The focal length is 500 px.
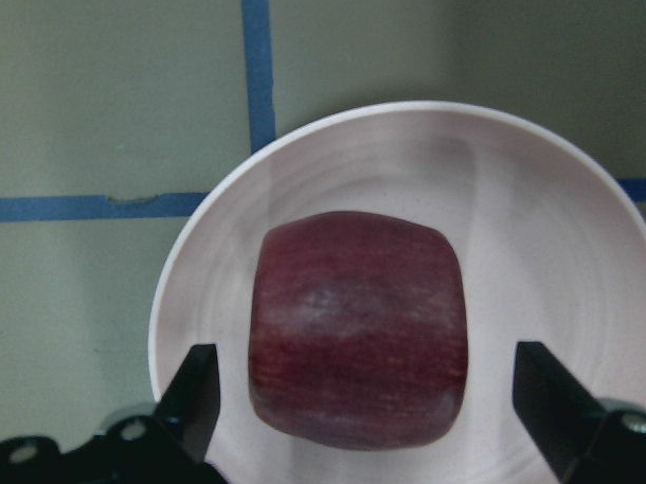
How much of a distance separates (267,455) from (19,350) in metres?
0.12

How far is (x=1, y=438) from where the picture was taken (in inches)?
9.04

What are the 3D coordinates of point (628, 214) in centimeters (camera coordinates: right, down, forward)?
(10.7, -1.0, 17.2)

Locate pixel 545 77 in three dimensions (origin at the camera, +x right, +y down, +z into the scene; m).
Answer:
(0.085, -0.062, 0.186)

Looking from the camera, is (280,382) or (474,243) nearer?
(280,382)

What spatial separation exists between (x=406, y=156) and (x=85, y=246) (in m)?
0.13

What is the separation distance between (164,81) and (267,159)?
5.4cm

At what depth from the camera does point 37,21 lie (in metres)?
0.18

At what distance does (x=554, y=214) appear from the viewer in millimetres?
187

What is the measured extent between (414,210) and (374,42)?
65 mm

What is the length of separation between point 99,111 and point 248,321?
100mm

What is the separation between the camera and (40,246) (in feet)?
0.67

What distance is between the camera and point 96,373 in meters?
0.22

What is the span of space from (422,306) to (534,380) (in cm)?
3.6

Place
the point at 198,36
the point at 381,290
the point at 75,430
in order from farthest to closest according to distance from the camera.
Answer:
the point at 75,430 > the point at 198,36 > the point at 381,290

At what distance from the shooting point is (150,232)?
0.664 feet

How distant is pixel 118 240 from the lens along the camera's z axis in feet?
0.67

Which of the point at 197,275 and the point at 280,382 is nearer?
the point at 280,382

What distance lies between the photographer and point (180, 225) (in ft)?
0.66

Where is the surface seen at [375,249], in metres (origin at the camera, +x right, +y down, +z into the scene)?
(0.014, 0.002, 0.137)

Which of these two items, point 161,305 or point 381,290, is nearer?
point 381,290

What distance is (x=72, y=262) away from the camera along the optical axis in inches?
8.10

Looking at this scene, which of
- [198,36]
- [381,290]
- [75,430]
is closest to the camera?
[381,290]
